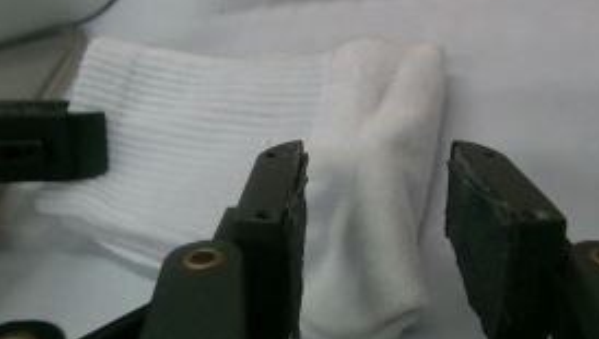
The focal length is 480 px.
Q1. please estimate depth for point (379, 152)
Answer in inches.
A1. 3.9 inches

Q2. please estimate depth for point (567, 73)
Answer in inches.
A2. 5.1 inches

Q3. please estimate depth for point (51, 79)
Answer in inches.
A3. 10.9 inches

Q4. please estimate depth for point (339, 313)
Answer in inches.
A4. 3.9 inches

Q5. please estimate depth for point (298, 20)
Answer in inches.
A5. 8.1 inches

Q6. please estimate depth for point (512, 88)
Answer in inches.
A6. 5.4 inches

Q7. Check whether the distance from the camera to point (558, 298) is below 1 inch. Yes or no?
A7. No

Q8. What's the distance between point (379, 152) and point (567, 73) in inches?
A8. 2.8 inches

